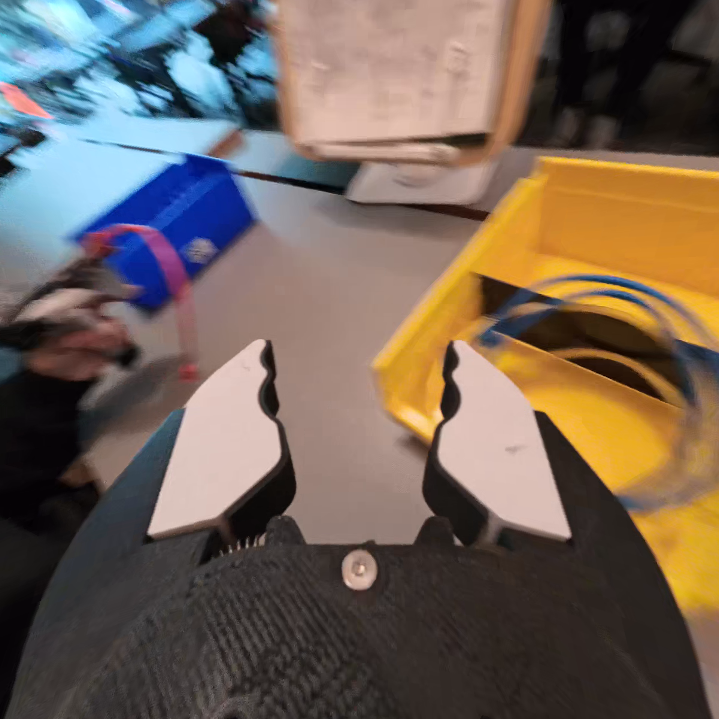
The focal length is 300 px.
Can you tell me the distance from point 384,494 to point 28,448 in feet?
1.478

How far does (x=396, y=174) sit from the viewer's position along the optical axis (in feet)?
1.754

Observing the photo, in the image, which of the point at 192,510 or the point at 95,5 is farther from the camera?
the point at 95,5

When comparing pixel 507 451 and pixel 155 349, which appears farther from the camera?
pixel 155 349

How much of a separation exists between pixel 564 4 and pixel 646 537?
76.88 inches

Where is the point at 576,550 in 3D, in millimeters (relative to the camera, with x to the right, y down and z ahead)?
(41, 36, 56)

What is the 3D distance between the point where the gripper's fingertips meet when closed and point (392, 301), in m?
0.268

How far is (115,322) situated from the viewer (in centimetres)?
38.3

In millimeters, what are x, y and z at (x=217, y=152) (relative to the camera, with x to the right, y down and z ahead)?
(-396, -575, 839)

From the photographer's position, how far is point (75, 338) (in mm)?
342

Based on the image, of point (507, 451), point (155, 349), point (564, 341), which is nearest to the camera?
point (507, 451)

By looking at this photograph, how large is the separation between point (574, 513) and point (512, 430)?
0.077ft

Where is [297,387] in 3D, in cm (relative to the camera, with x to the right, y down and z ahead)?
(-7.6, 3.4, 37.2)

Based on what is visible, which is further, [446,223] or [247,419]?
[446,223]

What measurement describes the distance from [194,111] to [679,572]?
4.818m

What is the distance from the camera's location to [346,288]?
0.436m

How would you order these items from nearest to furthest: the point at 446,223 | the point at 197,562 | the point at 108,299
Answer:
the point at 197,562 → the point at 108,299 → the point at 446,223

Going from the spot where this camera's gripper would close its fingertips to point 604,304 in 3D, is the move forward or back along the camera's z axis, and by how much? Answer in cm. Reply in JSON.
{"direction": "forward", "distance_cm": 15.0}

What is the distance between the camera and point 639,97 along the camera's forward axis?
61.01 inches

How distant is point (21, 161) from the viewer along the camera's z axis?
82.00 inches

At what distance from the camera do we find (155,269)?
1.665 feet

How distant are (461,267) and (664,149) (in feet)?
6.154

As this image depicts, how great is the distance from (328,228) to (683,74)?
2.352 m

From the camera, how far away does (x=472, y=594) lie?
0.155 feet

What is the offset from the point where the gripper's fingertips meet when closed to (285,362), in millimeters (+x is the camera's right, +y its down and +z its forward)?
(-97, 12, 253)

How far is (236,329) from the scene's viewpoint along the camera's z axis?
0.458m

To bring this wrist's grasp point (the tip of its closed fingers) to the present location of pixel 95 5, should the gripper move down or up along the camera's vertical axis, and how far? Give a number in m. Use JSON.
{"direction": "up", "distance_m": 4.399}
